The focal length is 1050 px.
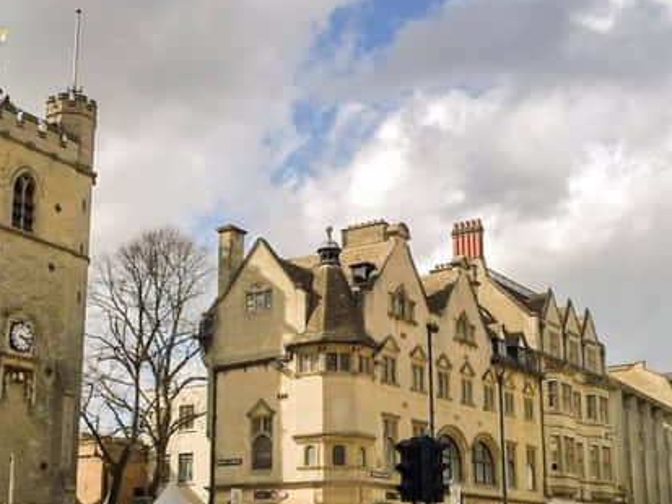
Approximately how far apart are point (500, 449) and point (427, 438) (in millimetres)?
35148

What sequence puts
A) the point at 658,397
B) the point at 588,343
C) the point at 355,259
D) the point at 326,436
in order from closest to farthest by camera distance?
the point at 326,436 → the point at 355,259 → the point at 588,343 → the point at 658,397

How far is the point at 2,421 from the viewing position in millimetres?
44445

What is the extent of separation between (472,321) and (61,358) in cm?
2023

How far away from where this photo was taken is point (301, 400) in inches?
1721

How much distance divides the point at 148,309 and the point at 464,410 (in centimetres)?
1581

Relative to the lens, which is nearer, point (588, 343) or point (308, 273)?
point (308, 273)

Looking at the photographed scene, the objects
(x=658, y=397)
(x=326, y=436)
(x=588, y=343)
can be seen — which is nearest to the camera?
(x=326, y=436)

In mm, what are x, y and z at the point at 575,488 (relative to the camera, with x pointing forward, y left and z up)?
(55969, -12783, -12675)

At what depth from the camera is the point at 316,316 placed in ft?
147

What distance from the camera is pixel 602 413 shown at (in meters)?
60.6

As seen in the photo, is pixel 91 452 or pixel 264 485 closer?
pixel 264 485

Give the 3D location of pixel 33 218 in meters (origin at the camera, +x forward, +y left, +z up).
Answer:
(49.51, 14.32, 1.57)

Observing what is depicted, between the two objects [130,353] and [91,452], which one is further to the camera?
[91,452]

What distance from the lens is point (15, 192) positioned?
4893 cm

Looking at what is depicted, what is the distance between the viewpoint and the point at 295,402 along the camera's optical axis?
43964 millimetres

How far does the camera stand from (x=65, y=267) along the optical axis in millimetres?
50335

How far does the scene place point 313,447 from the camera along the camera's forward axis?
42.8 metres

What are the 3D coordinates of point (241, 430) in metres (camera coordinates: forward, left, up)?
(45.44, 4.12, -7.78)

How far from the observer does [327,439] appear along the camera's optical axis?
1679 inches

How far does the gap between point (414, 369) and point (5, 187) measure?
20.5 m

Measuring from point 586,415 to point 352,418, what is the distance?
21270 millimetres

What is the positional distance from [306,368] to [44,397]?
41.1ft
